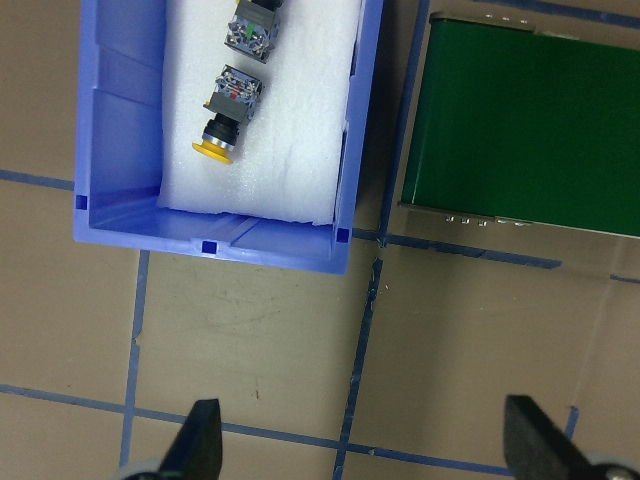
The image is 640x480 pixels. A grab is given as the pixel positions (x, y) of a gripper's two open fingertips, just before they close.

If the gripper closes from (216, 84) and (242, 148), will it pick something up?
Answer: No

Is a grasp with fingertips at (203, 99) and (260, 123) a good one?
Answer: Yes

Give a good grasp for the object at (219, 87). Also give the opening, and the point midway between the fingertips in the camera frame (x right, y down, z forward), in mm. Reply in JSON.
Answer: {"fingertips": [[199, 102], [260, 131]], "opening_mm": 60, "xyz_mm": [-83, -112, 415]}

